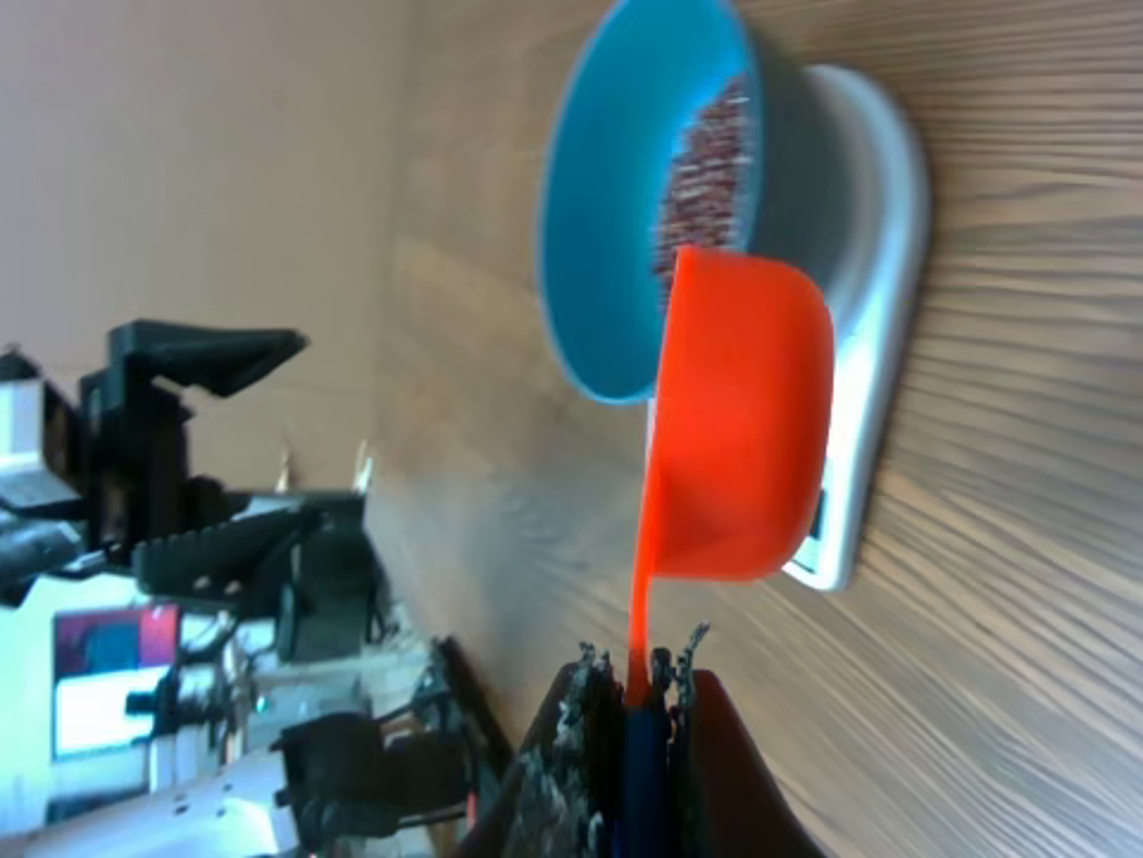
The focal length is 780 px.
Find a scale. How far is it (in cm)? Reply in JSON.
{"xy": [870, 282], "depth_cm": 30.4}
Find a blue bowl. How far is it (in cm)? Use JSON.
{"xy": [667, 48], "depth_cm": 33.9}
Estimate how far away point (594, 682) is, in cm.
8.2
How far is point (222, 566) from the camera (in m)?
0.363
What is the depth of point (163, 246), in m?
0.886
